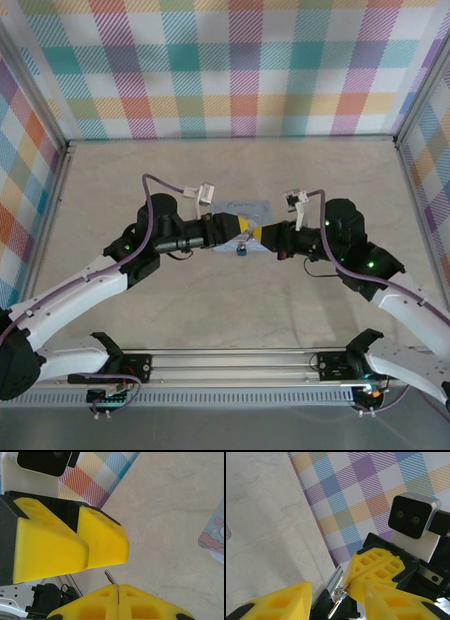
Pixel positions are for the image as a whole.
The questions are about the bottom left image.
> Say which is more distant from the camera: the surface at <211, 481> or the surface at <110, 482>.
The surface at <110, 482>.
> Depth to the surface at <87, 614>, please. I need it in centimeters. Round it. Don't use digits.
Eight centimetres.
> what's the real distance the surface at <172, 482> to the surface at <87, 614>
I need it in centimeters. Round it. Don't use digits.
Fifty-two centimetres.
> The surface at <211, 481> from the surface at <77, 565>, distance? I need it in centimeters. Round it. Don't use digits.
Forty-four centimetres.
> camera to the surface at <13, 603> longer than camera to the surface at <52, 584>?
No.
